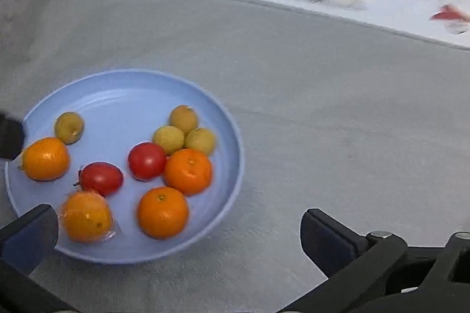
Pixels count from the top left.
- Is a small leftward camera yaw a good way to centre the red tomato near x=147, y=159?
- Yes.
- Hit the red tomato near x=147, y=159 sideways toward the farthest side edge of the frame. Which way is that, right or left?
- Right.
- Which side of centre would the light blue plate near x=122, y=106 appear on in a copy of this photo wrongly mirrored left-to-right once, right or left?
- Right.
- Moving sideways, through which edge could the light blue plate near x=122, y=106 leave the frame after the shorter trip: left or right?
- Left.
